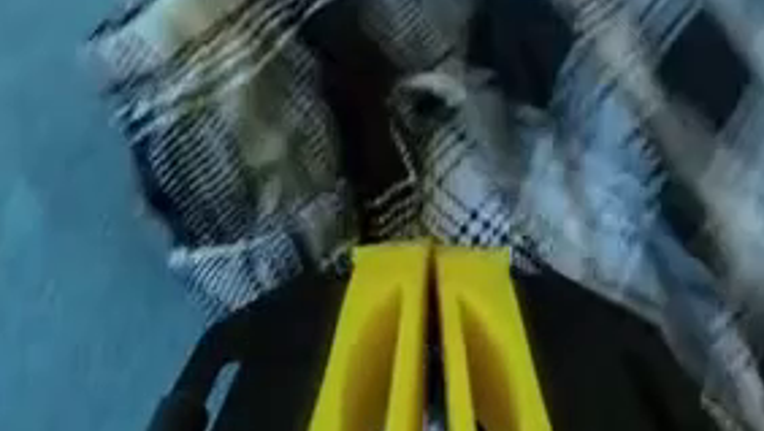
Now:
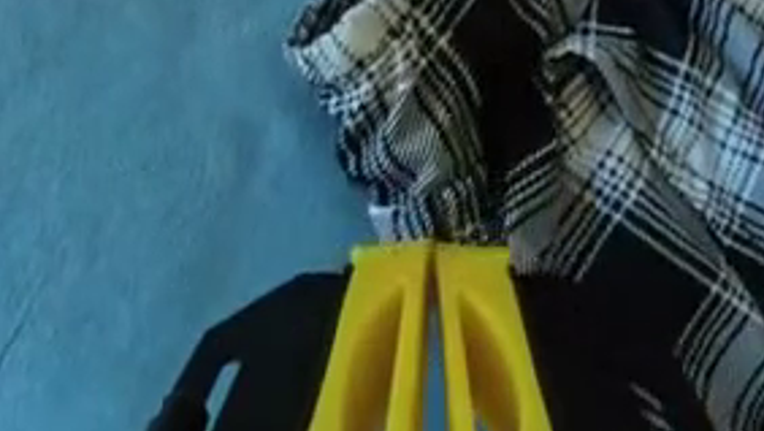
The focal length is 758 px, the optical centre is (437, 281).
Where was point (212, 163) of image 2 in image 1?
out of view
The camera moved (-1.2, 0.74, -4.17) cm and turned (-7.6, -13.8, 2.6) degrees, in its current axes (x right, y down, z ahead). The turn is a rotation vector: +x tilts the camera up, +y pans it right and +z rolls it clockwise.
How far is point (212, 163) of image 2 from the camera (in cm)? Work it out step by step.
Match in image 1: out of view, so can't triangulate
Depth by eye ≈ 21.4 cm
